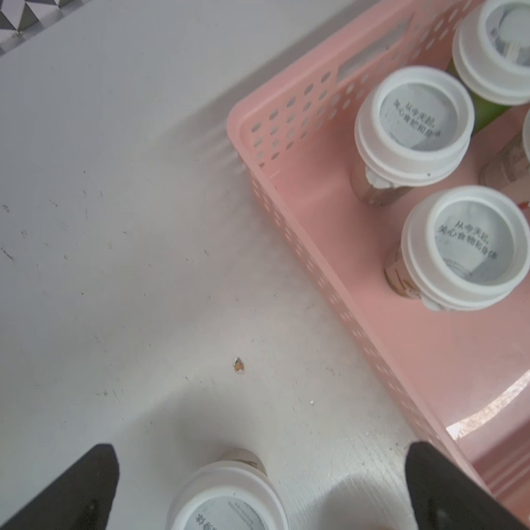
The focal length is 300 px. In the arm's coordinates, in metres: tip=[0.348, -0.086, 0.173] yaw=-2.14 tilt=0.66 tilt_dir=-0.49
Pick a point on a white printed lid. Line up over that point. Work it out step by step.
White printed lid: at (414, 120)
Where the gripper would land: (254, 378)
Offset right in the picture ~ 0.111 m
Offset up in the picture ~ 0.165 m
Picture right, in the arm's axes = (cos(yaw), sin(yaw)) = (cos(-2.14), sin(-2.14)) = (-0.539, -0.842)
Picture up, in the arm's axes = (-sin(yaw), cos(yaw)) = (0.842, -0.539)
Move = offset right * picture right + offset up * picture up = 0.111 * (-0.539, -0.842) + 0.165 * (0.842, -0.539) = (0.079, -0.182) m
Target = tip + move = (0.348, -0.086) + (0.079, -0.182) = (0.427, -0.268) m
Length of the move = sqrt(0.079**2 + (-0.182)**2) = 0.198 m
Already lined up (within 0.02 m)? 0.198 >= 0.02, so no
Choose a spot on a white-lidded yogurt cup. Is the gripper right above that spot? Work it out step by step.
White-lidded yogurt cup: at (459, 262)
Where the gripper would land: (254, 378)
Offset right in the picture ~ 0.128 m
Offset up in the picture ~ 0.073 m
Picture right, in the arm's axes = (cos(yaw), sin(yaw)) = (cos(-2.14), sin(-2.14)) = (-0.539, -0.842)
Picture up, in the arm's axes = (-sin(yaw), cos(yaw)) = (0.842, -0.539)
Move = offset right * picture right + offset up * picture up = 0.128 * (-0.539, -0.842) + 0.073 * (0.842, -0.539) = (-0.008, -0.147) m
Target = tip + move = (0.348, -0.086) + (-0.008, -0.147) = (0.340, -0.233) m
Length of the move = sqrt((-0.008)**2 + (-0.147)**2) = 0.147 m
Lined up (within 0.02 m)? 0.147 >= 0.02, so no
